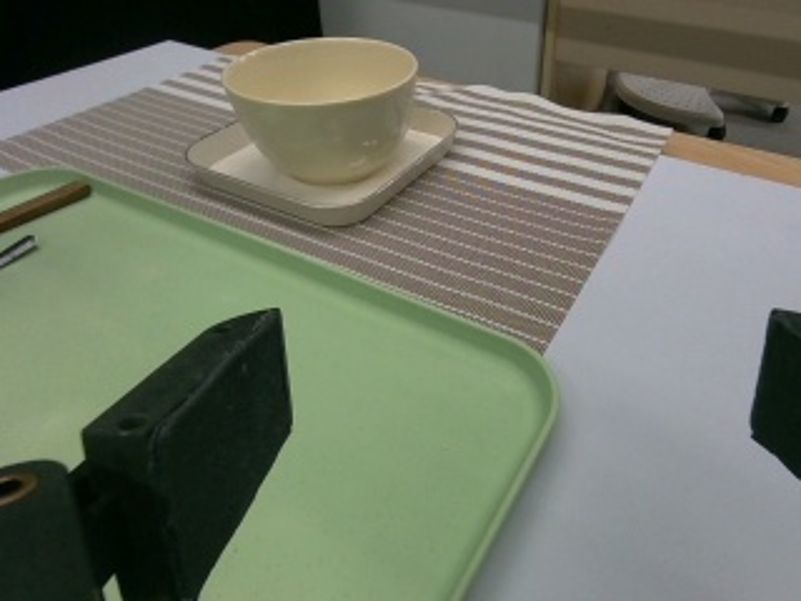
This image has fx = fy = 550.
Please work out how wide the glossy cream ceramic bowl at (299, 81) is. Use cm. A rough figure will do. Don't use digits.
ten centimetres
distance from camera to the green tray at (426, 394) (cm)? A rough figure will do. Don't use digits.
twenty-three centimetres
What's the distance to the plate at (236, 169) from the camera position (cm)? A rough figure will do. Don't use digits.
thirty-eight centimetres
